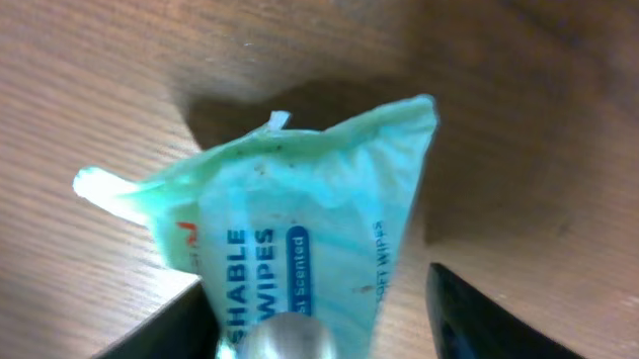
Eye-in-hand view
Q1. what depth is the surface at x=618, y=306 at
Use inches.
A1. Around 4.6 inches

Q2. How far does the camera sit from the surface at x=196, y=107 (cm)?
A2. Around 10.1 centimetres

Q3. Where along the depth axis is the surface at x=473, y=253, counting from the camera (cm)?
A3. Around 11.2 centimetres

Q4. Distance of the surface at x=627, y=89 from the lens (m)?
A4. Around 0.098 metres

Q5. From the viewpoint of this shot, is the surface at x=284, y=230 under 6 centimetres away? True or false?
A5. False

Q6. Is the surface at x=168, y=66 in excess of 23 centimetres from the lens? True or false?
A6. False

